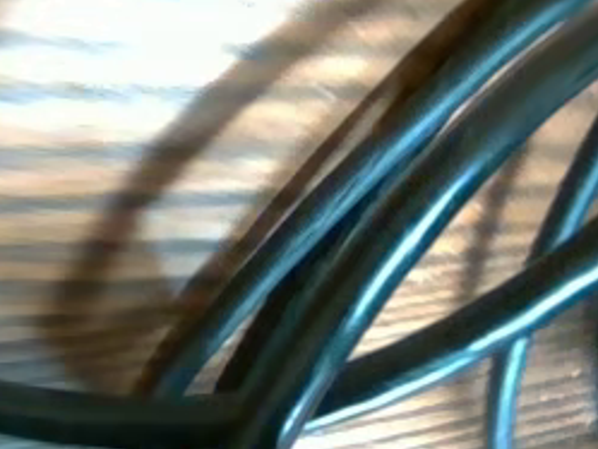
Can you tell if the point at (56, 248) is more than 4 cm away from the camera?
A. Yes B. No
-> A
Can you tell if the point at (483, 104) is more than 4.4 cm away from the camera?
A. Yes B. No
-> A
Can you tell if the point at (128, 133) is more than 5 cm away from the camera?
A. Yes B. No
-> A
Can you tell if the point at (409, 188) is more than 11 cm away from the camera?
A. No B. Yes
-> A
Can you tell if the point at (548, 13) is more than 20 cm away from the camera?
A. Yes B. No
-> B
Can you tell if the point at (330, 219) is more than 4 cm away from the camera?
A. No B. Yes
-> B
